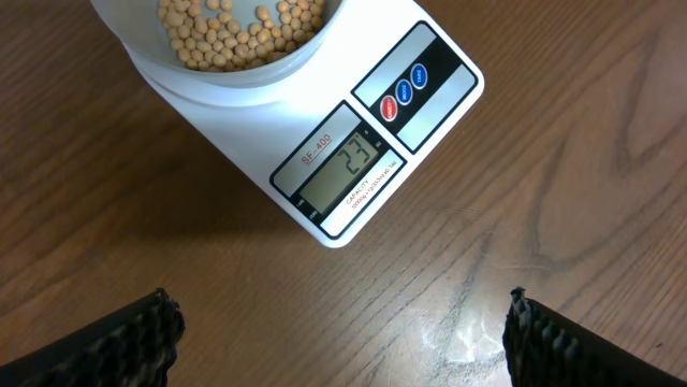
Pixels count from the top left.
The distance between the camera and the beans at (243,36) comes out to 18 centimeters.
The estimated depth of the point at (539,134) from the camera is 24 centimeters.
A straight line from the beans at (243,36) to the point at (344,31) would be 6 centimeters long.
When the bowl at (215,79) and the scale at (258,135) are compared by distance to the camera, the closer is the bowl.
